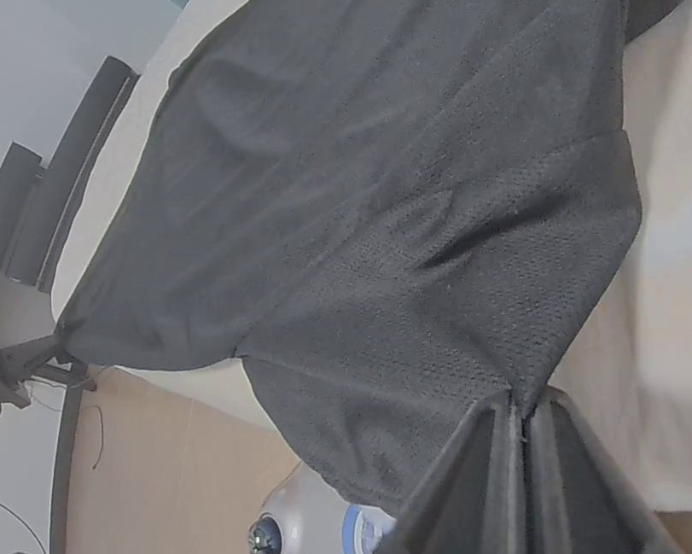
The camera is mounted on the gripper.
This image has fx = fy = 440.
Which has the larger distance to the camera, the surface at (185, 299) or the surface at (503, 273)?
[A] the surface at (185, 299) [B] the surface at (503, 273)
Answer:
[A] the surface at (185, 299)
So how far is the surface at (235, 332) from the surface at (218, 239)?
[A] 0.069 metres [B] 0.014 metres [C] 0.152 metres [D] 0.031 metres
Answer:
[A] 0.069 metres
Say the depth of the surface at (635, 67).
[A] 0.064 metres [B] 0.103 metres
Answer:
[B] 0.103 metres
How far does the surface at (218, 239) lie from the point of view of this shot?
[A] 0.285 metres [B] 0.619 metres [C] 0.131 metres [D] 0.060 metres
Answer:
[A] 0.285 metres
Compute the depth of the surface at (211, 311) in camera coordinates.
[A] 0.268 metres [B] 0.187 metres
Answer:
[A] 0.268 metres
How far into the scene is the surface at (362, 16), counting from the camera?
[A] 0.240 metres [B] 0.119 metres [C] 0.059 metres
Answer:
[A] 0.240 metres
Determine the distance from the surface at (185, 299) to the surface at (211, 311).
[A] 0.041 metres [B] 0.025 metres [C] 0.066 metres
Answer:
[A] 0.041 metres
